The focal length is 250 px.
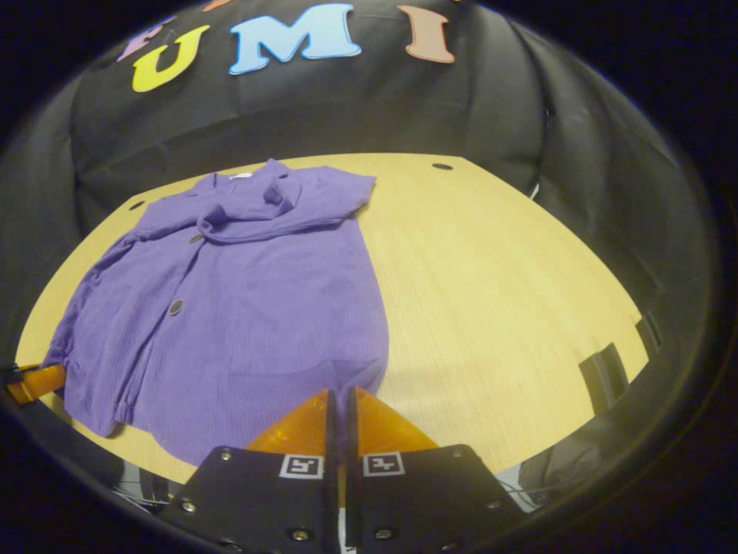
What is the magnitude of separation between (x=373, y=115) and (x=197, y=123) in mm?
484

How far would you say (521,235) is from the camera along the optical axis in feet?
1.045

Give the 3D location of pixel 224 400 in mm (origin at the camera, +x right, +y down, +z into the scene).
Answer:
(-99, 99, 131)

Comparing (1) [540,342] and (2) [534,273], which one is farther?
(2) [534,273]

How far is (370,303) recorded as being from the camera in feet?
0.699

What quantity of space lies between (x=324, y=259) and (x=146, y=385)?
0.735 feet

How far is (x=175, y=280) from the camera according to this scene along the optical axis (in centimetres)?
20.9

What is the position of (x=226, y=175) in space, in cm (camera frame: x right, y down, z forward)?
(-32.1, -27.2, 45.7)

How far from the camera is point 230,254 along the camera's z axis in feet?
0.814

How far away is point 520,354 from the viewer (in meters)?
0.179

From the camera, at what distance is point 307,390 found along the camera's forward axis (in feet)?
0.488

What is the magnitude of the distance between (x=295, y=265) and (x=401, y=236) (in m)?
0.133

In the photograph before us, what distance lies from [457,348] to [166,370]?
24.5cm

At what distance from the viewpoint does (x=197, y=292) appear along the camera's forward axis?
0.665 feet

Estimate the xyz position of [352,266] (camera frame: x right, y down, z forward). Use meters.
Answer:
(-0.016, -0.012, 0.246)

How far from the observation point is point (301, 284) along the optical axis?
224 mm

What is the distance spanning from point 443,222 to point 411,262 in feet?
0.369

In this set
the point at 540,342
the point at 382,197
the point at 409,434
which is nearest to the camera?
the point at 409,434

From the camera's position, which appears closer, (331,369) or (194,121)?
(331,369)

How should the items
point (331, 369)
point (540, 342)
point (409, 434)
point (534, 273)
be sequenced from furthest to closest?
1. point (534, 273)
2. point (540, 342)
3. point (331, 369)
4. point (409, 434)

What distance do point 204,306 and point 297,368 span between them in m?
0.116

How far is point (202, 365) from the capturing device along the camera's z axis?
5.91 inches
